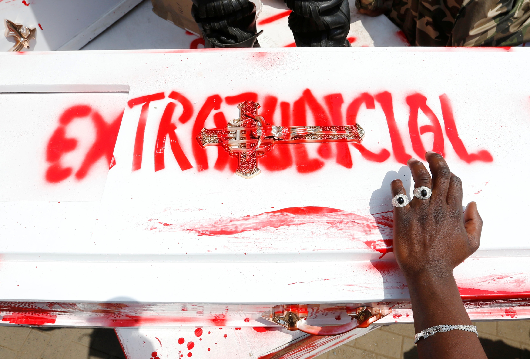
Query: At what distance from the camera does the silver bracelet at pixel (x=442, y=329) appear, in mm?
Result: 457 mm
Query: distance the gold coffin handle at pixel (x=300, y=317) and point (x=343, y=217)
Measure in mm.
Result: 159 mm
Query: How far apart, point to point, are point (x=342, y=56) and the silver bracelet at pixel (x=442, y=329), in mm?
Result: 459 mm
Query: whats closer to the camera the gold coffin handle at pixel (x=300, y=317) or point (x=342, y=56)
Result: the gold coffin handle at pixel (x=300, y=317)
